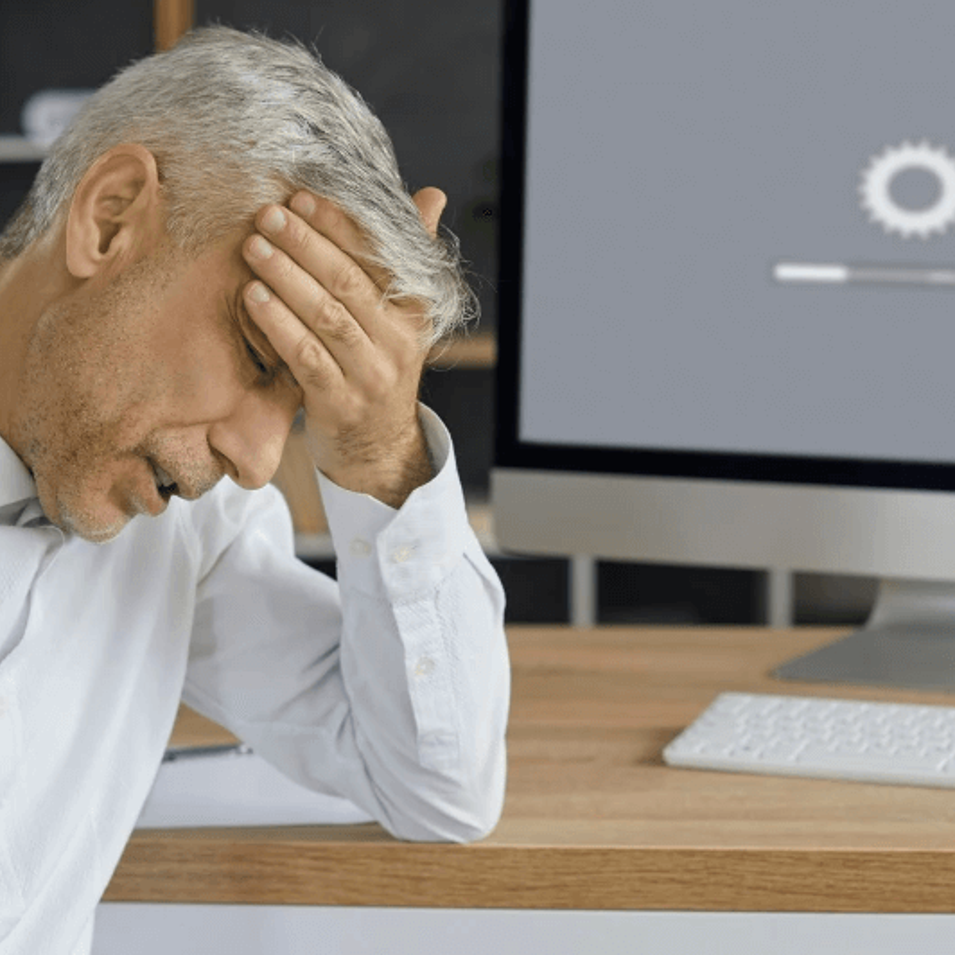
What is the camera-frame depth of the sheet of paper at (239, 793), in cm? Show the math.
Edge pixels: (136, 820), (371, 817)
True size across the line of sight ≈ 13.7 cm
Apparent size = √((371 − 136)² + (820 − 817)²) = 235 px
Focal length ≈ 1920 px
Depth = focal length × true size ÷ apparent size = 1920 × 13.7 ÷ 235 = 111.9 cm
